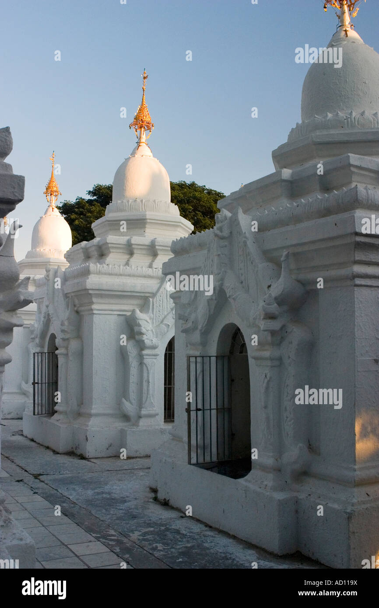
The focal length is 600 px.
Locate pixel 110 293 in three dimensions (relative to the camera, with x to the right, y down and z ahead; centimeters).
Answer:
(-143, -19, 1077)

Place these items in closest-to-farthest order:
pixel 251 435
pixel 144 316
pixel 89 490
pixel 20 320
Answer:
pixel 20 320
pixel 251 435
pixel 89 490
pixel 144 316

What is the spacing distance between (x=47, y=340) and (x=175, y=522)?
23.5ft

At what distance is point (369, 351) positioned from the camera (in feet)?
17.3

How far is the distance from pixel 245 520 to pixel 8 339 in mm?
3116

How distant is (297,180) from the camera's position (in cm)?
635

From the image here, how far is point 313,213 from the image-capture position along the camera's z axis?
562 cm

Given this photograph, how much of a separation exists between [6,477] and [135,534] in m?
3.26

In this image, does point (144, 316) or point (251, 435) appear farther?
point (144, 316)

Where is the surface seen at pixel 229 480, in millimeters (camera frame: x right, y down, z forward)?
(415, 1810, 6141)

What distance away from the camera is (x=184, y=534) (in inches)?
244

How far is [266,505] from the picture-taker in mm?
5543

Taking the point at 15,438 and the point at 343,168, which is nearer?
the point at 343,168

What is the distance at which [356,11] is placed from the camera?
7395 millimetres

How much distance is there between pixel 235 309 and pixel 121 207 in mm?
6638

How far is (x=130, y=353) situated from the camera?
424 inches

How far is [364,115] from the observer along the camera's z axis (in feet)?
21.7

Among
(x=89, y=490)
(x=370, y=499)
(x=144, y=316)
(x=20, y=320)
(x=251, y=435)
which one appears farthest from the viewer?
(x=144, y=316)

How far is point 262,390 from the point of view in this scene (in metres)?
5.89

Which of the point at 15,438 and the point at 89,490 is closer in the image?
the point at 89,490

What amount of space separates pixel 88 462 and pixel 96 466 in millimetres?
309

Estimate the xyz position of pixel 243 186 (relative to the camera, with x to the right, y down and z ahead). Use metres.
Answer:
(0.65, -1.39, 7.10)

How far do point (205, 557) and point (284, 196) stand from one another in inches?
147
